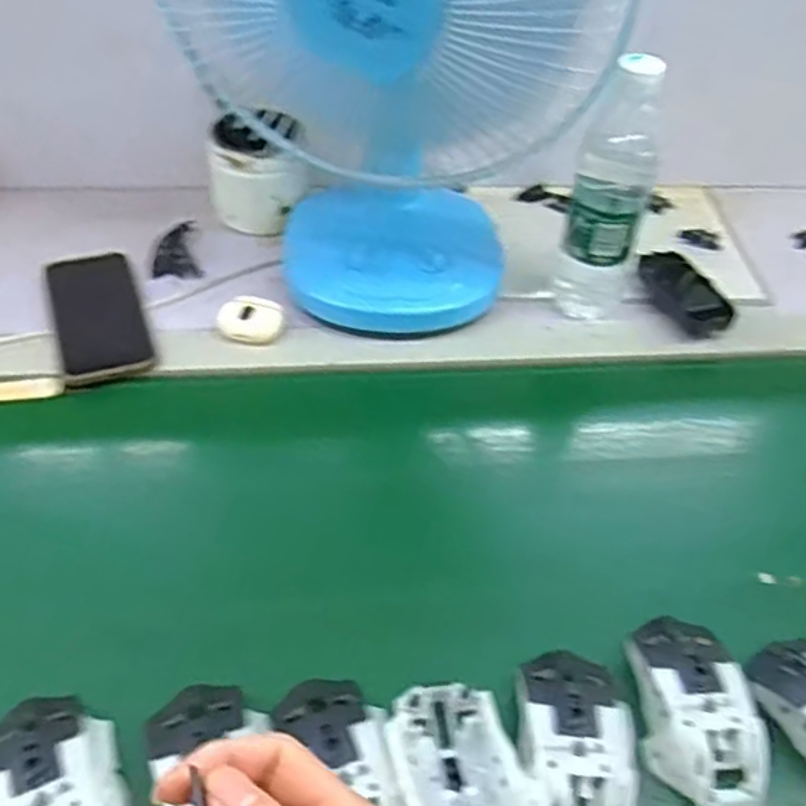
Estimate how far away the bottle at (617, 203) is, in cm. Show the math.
Endpoints: (643, 53), (584, 319)
Physical size ≈ 22.7 cm
Size in pixels = sqrt((643 - 584)^2 + (319 - 53)^2) = 272 px
Focal length ≈ 830 px
Distance from the camera = focal length * physical size / size in pixels = 830 * 22.7 / 272 = 69.3 cm
